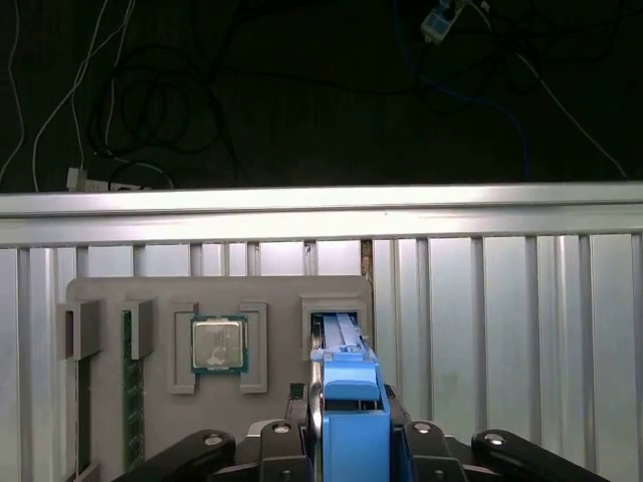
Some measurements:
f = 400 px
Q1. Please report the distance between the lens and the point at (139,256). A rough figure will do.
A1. It's roughly 277 mm from the lens.

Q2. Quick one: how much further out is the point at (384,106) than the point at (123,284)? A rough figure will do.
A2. The point at (384,106) is 852 mm farther back.

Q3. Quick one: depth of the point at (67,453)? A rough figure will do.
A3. Approximately 257 mm.

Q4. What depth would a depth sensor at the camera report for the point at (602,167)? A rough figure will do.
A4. Its depth is about 1141 mm.

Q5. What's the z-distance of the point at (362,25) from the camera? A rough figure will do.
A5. The point at (362,25) sits about 1113 mm away.

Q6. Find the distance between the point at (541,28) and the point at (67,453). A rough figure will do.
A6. Estimated: 1405 mm.

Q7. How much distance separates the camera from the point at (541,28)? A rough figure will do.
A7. Maybe 1129 mm.

